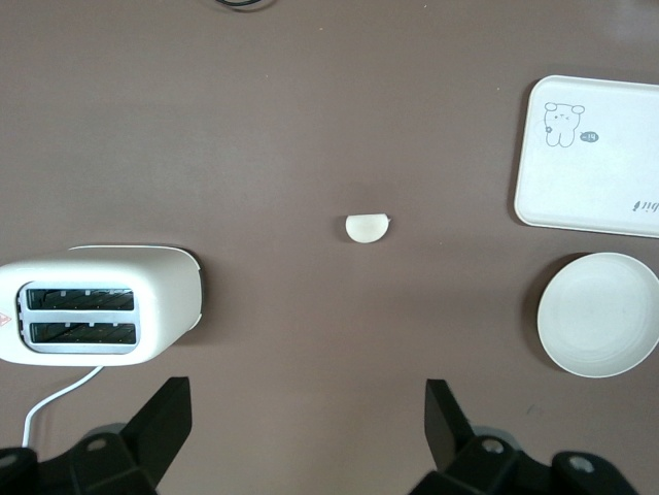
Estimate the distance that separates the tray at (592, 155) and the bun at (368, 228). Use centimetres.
35.7 cm

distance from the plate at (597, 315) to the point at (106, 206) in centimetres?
79.6 cm

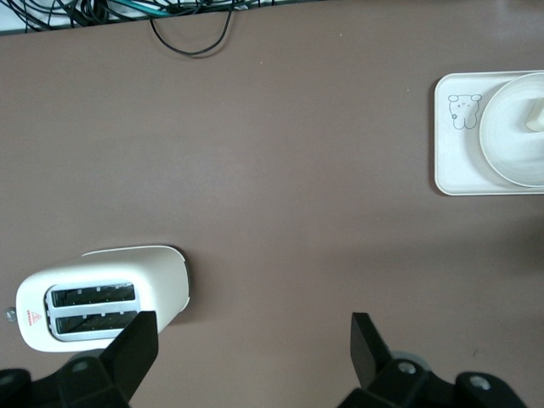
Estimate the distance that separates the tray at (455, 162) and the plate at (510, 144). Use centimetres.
10.3 cm

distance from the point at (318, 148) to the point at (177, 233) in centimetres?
31.8 cm

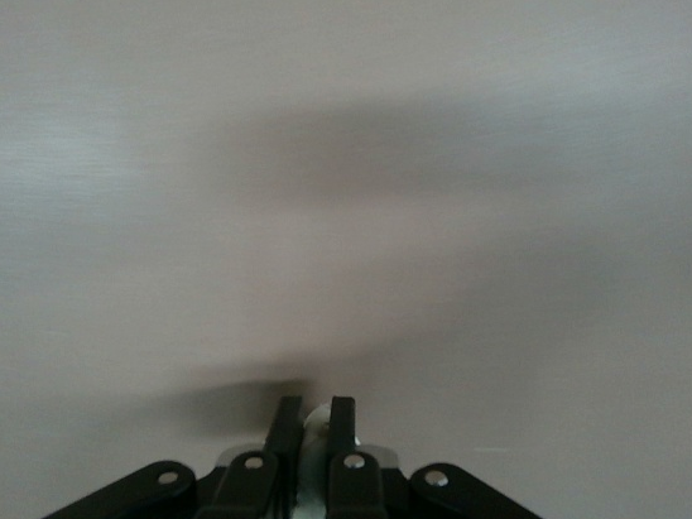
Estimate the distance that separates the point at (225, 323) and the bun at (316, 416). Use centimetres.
4.5 cm

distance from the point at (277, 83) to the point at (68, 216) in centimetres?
8.1 cm

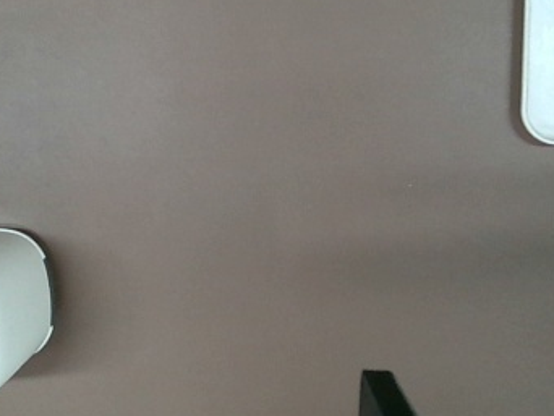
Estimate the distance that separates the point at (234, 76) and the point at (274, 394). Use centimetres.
32.9 cm

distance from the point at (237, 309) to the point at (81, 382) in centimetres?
18.2 cm

